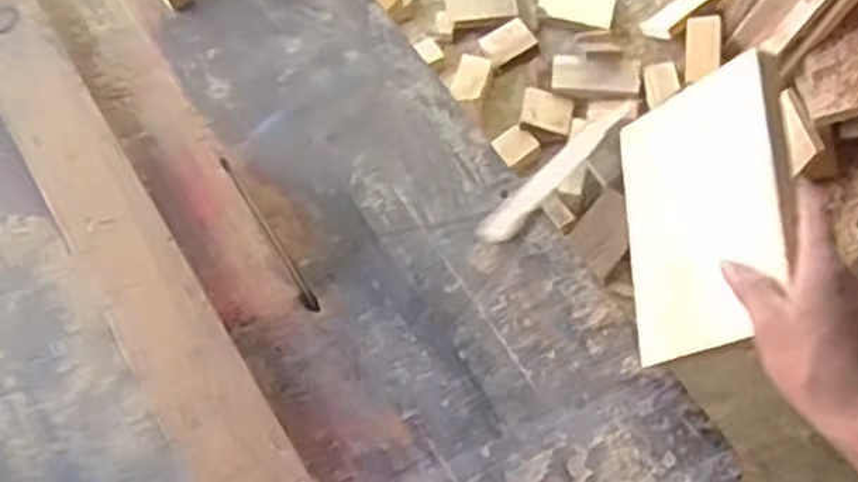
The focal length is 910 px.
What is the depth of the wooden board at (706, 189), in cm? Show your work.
Endpoints: (706, 75), (730, 344)
Actual size ~ 19.0 cm
Size in the image = sqrt((730 - 706)**2 + (344 - 75)**2) = 270 px
Depth = focal length * actual size / size in the image = 910 * 19.0 / 270 = 64.0 cm
